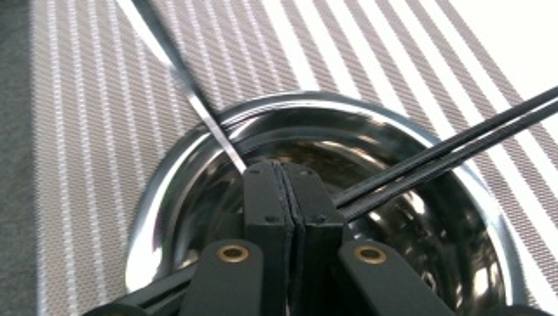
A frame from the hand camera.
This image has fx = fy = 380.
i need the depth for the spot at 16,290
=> 745 millimetres
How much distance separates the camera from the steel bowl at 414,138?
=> 163 millimetres
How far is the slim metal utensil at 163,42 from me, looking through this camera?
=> 138 millimetres
